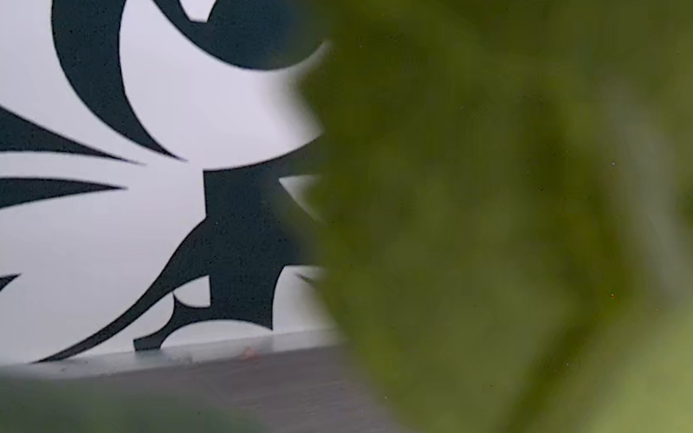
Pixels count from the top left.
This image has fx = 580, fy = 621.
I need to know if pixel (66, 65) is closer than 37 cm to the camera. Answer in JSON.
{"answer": false}

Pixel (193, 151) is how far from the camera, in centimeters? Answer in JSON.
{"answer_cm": 52.4}

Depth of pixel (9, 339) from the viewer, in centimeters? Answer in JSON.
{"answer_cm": 60.2}

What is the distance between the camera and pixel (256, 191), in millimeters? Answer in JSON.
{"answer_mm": 556}

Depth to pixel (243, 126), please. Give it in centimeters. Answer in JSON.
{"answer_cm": 51.5}

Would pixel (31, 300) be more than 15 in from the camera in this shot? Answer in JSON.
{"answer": true}

